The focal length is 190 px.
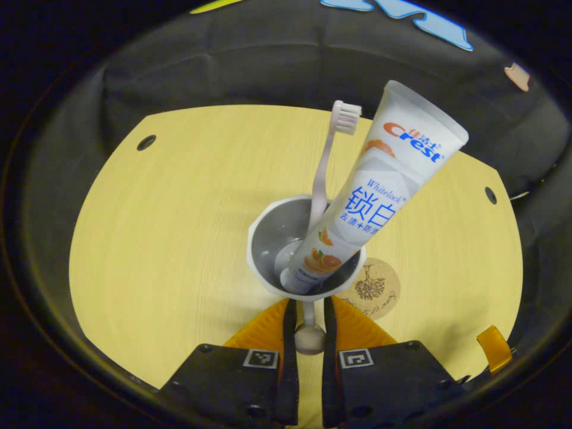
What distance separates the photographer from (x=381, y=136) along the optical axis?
6.1cm

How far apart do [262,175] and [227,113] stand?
0.270 metres

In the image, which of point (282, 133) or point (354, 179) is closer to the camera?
point (354, 179)

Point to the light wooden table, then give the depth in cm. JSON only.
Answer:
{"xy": [161, 238], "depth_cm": 25.0}

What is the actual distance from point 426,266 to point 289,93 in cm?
55.0

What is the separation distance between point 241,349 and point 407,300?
247 millimetres

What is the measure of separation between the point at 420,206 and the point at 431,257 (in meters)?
0.109

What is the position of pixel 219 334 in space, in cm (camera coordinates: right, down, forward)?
(-9.0, 17.1, 18.7)

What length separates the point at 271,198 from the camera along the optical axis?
0.286m

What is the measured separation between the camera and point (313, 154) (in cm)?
33.2

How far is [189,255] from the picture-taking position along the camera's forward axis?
23.9 cm

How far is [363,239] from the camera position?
0.283 feet

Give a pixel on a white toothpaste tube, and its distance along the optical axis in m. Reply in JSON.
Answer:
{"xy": [385, 178], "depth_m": 0.065}

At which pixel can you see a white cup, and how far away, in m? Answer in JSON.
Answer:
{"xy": [260, 238], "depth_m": 0.127}

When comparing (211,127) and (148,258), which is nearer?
(148,258)

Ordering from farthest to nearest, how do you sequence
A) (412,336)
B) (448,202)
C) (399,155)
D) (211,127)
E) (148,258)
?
(211,127) → (448,202) → (148,258) → (412,336) → (399,155)

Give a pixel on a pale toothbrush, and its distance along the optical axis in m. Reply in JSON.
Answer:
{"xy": [319, 190], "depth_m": 0.115}

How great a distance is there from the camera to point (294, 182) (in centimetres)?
30.1

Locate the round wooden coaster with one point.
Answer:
[373, 288]

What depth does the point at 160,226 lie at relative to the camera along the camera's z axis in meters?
0.260

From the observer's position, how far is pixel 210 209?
0.906 ft

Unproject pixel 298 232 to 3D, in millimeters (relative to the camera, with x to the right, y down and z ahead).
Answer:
(10, 17, 156)
